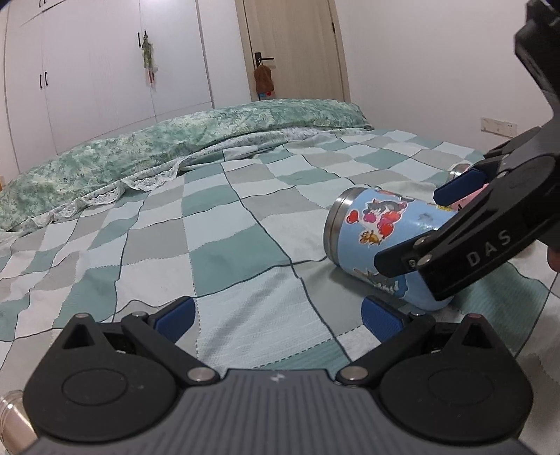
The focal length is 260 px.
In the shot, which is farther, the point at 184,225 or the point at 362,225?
the point at 184,225

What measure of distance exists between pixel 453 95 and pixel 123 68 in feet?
7.292

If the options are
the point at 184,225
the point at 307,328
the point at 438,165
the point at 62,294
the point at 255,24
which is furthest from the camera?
the point at 255,24

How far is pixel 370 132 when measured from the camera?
2.652ft

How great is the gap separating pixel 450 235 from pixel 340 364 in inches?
4.27

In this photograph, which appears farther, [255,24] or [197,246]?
[255,24]

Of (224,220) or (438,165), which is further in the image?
(438,165)

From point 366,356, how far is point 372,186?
0.387 metres

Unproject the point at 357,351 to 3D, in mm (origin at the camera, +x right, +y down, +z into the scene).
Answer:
(54, 81, 161)

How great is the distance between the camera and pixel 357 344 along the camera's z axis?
16.5 centimetres

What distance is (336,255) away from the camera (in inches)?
8.44

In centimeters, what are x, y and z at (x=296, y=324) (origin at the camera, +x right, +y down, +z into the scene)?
(1.4, 6.9, 19.1)

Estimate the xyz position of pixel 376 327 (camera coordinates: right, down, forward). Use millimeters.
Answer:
(50, 48, 121)

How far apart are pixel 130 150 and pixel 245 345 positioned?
0.800m

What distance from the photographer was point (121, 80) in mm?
1372

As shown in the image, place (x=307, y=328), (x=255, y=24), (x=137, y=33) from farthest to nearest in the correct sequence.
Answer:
(x=255, y=24), (x=137, y=33), (x=307, y=328)

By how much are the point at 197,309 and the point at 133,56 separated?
6.486ft

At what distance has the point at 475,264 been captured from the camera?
8.1cm

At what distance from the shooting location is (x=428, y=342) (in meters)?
0.082

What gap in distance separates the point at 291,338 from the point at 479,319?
132 millimetres

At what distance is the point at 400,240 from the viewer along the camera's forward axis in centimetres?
16.6

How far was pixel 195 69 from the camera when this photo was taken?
155.5 cm

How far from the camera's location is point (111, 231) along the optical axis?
1.344 feet
